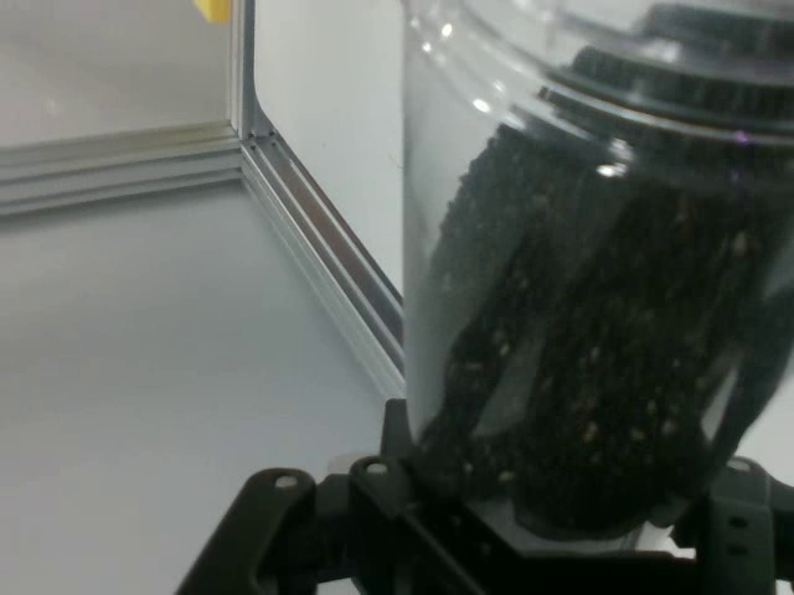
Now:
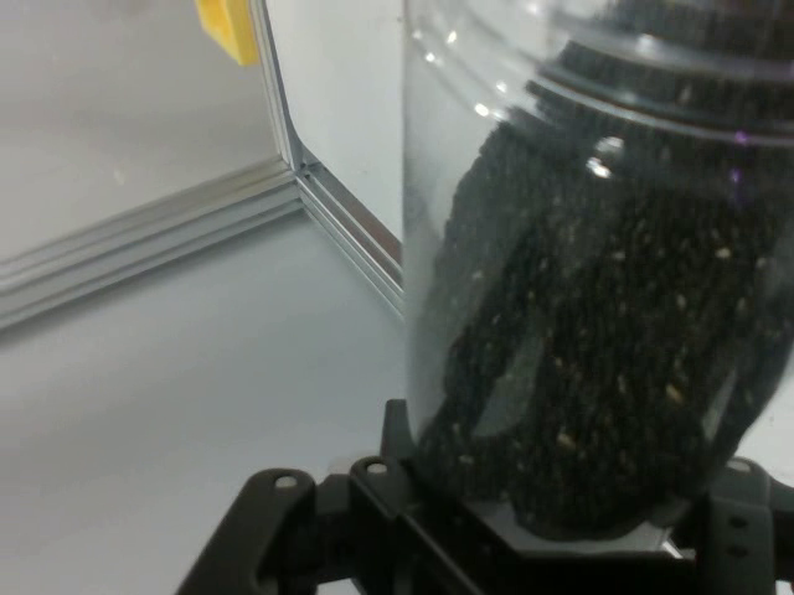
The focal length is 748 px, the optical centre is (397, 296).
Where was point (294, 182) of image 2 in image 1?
[238, 150]
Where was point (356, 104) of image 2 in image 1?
[330, 77]
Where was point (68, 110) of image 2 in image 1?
[12, 29]
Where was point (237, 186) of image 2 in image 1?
[179, 141]
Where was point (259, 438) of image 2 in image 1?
[158, 393]
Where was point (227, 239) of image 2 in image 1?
[157, 193]
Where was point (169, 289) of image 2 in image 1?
[86, 229]
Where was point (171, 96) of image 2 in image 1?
[123, 40]
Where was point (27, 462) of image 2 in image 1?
out of view
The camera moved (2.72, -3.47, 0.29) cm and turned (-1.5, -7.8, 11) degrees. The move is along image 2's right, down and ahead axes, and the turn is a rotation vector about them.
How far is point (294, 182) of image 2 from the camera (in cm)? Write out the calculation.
Match in image 1: (238, 150)
Lens distortion: small
Without the rotation = (238, 150) rotated by (1.5, 7.8, -11) degrees = (315, 156)
Shift in y = 156 - 182 = -26 px
Pixels from centre = 156 - 296 = -140 px
Depth = (focal length · move down - pixels from centre · move ahead) / shift = (748 · (-3.47) - (-140) · 0.29) / (-26) = (-2595.56 - (-40.6)) / (-26) = -2554.96 / (-26) = 98.3 cm
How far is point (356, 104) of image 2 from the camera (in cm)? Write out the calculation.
Match in image 1: (330, 77)
Lens distortion: small
Without the rotation = (330, 77) rotated by (1.5, 7.8, -11) degrees = (389, 64)
Shift in y = 64 - 104 = -40 px
Pixels from centre = 64 - 296 = -232 px
Depth = (focal length · move down - pixels from centre · move ahead) / shift = (748 · (-3.47) - (-232) · 0.29) / (-40) = (-2595.56 - (-67.28)) / (-40) = -2528.28 / (-40) = 63.2 cm
